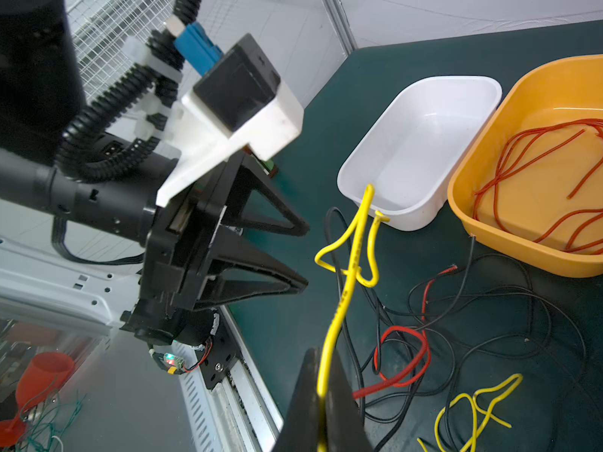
The point at 99,122 is how far from the camera? 0.113 m.
The point at 399,284 closer than 0.2 m to the lens? True or false? False.
camera to the point at 342,422 distance pls 0.063 m.
What distance is there between the point at 584,35 and the point at 342,422? 0.619 m.
Let me check the distance from the point at 399,284 to the point at 545,379. 0.157 m.
Is the point at 190,337 further back in the scene than the point at 545,379? True or false? True.
